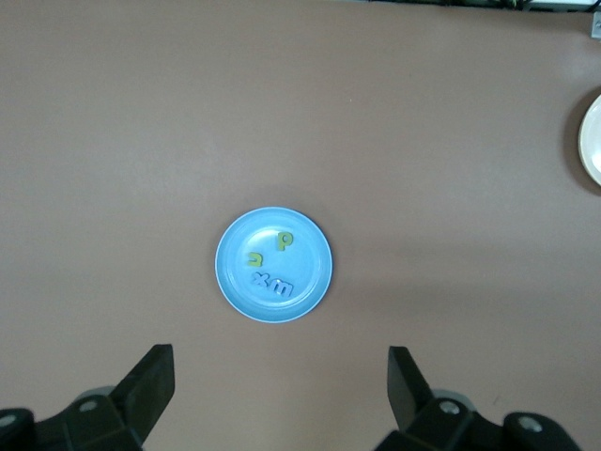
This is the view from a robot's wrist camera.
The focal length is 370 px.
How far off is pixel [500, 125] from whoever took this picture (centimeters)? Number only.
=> 63.0
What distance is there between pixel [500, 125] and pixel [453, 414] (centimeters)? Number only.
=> 65.2
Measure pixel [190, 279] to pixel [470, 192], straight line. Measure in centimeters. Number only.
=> 51.8
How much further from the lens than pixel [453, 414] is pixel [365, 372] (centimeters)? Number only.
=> 55.8
